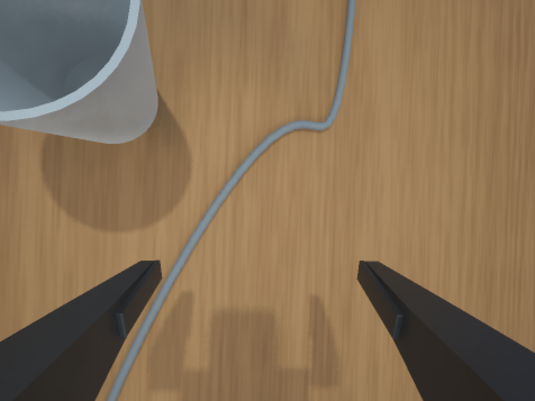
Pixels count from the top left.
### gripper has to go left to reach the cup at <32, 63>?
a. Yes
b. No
a. Yes

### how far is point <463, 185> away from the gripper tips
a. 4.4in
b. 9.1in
b. 9.1in

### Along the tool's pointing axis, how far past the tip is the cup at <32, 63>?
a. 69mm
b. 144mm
a. 69mm

